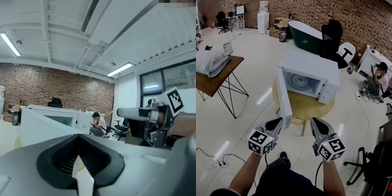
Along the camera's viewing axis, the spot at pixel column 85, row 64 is 3.07 m out.
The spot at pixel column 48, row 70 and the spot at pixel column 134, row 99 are 3.88 m apart.
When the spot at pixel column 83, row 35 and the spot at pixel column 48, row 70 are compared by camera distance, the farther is the spot at pixel column 48, row 70.
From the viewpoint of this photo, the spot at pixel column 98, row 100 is 3.62 m away.
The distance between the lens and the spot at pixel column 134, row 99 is 3.05 m.
